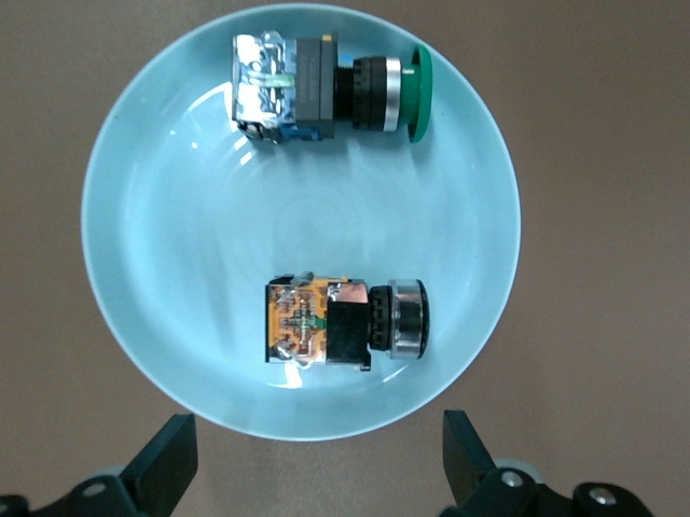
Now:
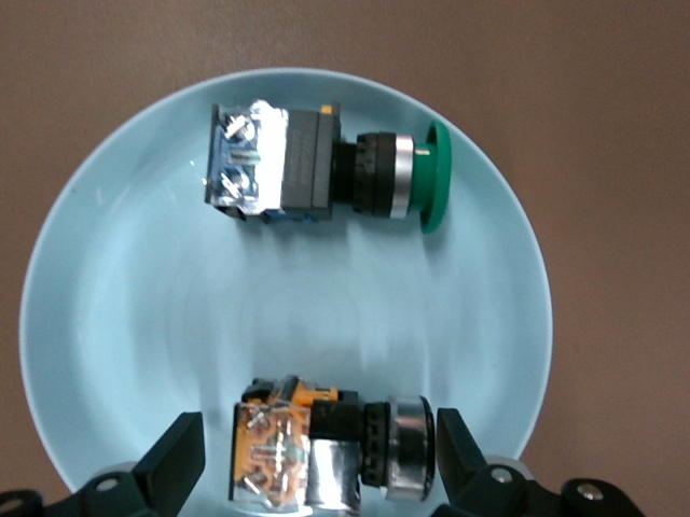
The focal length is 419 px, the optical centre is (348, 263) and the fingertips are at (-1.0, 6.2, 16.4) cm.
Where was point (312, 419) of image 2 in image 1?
[328, 296]
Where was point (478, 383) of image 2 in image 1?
[459, 274]
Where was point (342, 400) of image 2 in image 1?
[352, 282]
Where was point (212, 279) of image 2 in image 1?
[235, 192]
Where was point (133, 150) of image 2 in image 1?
[162, 82]
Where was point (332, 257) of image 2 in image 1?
[336, 171]
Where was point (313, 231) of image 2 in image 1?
[318, 148]
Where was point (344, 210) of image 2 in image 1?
[344, 127]
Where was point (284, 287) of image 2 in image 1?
[296, 197]
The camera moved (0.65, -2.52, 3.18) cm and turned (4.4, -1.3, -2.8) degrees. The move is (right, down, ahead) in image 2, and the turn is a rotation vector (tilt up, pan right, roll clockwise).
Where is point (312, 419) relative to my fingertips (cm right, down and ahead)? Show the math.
Match in image 1: (328, 296)
Lens distortion: small
Without the rotation = (328, 296) rotated by (-4.4, 1.3, 2.8) degrees = (335, 328)
Parallax in y = 328 - 419 = -91 px
Pixels from centre = 328 - 263 = 65 px
Depth = (focal length × move down - pixels from centre × move ahead) / parallax = (419 × (-2.52) - 65 × 3.18) / (-91) = (-1055.88 - 206.7) / (-91) = -1262.58 / (-91) = 13.9 cm
Right of the camera = (x - centre x) × depth / focal length = (312 - 348) × 13.9 / 419 = -1.2 cm
Down from the camera = (y - centre y) × depth / focal length = (419 - 263) × 13.9 / 419 = 5.2 cm
From the fingertips = (right, down, depth) - fingertips = (-1.2, 5.2, 13.9) - (-1.0, 6.2, 16.4) = (-0.2, -1.0, -2.5) cm
Would closing now pinch that exact spot? maybe
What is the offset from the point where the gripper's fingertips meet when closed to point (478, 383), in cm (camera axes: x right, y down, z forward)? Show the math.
Match in image 1: (459, 274)
Lens distortion: small
Without the rotation = (459, 274) rotated by (-4.4, 1.3, 2.8) degrees = (468, 312)
Parallax in y = 312 - 383 = -71 px
Pixels from centre = 312 - 263 = 49 px
Depth = (focal length × move down - pixels from centre × move ahead) / parallax = (419 × (-2.52) - 49 × 3.18) / (-71) = (-1055.88 - 155.82) / (-71) = -1211.7 / (-71) = 17.1 cm
Right of the camera = (x - centre x) × depth / focal length = (478 - 348) × 17.1 / 419 = 5.3 cm
Down from the camera = (y - centre y) × depth / focal length = (383 - 263) × 17.1 / 419 = 4.9 cm
From the fingertips = (right, down, depth) - fingertips = (5.3, 4.9, 17.1) - (-1.0, 6.2, 16.4) = (6.3, -1.3, 0.7) cm
Would closing now pinch that exact spot? no
